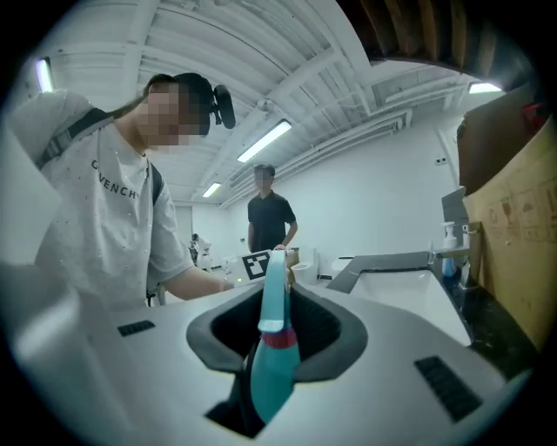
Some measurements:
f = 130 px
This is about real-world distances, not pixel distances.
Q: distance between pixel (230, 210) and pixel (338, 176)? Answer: 4.1 meters
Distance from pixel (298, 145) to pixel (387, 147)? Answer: 1.7 meters
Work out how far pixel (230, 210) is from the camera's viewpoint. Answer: 5.0 meters
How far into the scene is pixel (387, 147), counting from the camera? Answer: 1.7 meters
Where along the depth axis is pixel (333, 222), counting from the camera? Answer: 2.4 meters
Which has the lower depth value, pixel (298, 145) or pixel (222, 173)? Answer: pixel (298, 145)
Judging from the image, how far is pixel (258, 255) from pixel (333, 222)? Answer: 2.5 meters
